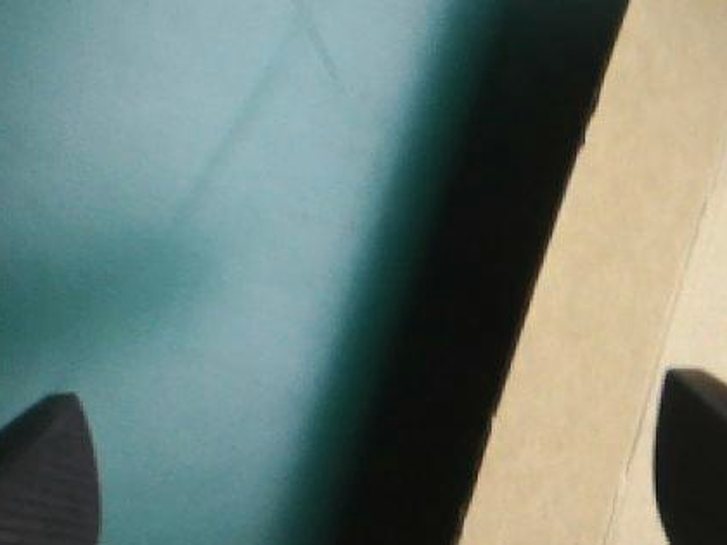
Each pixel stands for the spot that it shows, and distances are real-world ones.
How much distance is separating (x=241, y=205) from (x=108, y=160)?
0.034m

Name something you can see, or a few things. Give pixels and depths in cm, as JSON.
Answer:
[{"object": "teal-green cover", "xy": [78, 108], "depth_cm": 18.9}]

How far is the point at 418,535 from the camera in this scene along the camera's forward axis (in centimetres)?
24.6

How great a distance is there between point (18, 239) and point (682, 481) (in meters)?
0.141

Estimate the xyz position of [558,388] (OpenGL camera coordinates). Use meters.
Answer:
(0.049, -0.029, -0.218)

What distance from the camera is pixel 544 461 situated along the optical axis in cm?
22.1

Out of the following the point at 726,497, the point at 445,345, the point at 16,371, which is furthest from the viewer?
the point at 445,345

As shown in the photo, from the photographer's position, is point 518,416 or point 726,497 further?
point 518,416

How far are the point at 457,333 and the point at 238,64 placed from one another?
0.097 metres

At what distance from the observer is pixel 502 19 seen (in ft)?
0.789

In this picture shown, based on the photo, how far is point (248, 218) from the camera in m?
0.211

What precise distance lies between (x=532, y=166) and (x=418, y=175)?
0.039 meters

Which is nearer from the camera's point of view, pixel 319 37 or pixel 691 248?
pixel 319 37

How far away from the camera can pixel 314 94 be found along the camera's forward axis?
0.215 metres

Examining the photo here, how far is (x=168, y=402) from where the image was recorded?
20.6 centimetres

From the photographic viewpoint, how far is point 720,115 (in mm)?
278

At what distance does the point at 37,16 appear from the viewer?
0.183 metres

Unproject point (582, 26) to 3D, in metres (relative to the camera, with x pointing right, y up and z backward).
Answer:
(0.066, 0.074, -0.255)
